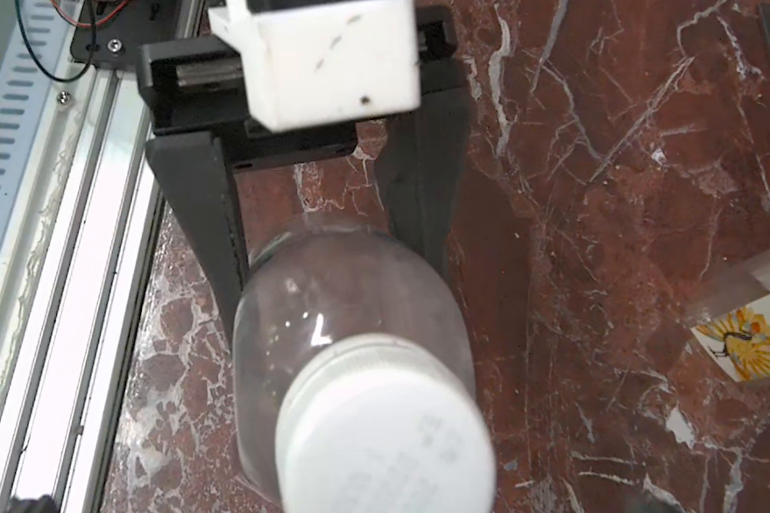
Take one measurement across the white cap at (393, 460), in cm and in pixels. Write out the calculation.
Real size ≈ 3.8 cm
Edge pixels: (280, 486), (489, 439)
Apparent size = √((489 − 280)² + (486 − 439)²) = 214 px
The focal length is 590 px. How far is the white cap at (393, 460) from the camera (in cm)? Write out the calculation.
Distance from the camera = focal length × real size ÷ apparent size = 590 × 3.8 ÷ 214 = 10.5 cm
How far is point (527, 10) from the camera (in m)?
0.474
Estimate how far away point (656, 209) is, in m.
0.413
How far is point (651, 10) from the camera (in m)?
0.478
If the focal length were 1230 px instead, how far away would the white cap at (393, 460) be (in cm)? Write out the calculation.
Distance from the camera = focal length × real size ÷ apparent size = 1230 × 3.8 ÷ 214 = 21.8 cm
